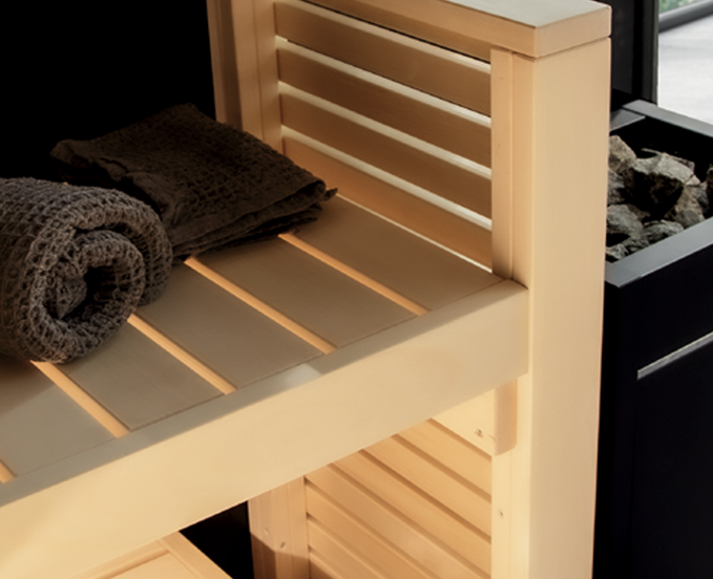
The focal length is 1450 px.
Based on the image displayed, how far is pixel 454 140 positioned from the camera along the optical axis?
4.87 ft

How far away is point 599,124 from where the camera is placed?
1.40 m

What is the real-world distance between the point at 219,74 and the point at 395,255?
0.38 m

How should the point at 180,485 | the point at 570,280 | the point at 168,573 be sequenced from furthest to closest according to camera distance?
the point at 168,573, the point at 570,280, the point at 180,485

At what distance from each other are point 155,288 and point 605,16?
49cm

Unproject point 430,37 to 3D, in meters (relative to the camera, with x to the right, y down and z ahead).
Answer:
(0.07, -0.25, 1.47)

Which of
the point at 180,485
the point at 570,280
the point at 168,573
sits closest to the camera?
the point at 180,485

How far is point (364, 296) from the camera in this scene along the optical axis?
1404 mm

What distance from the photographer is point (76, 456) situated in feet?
3.82

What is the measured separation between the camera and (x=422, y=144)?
162 centimetres

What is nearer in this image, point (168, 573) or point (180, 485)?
point (180, 485)

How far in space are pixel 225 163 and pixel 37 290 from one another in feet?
1.14

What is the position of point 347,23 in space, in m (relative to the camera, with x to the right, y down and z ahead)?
(-0.01, -0.29, 1.58)

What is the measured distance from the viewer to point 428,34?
4.79ft

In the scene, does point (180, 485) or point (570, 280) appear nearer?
point (180, 485)

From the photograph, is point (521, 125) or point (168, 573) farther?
point (168, 573)

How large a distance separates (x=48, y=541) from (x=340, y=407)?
291 millimetres

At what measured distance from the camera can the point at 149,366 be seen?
129 cm

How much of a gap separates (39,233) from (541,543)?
0.66 meters

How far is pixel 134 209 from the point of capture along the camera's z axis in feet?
4.31

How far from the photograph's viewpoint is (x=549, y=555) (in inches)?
62.6

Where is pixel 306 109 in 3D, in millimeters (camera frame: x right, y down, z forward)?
(-59, -211, 1695)

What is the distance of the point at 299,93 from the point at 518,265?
415mm
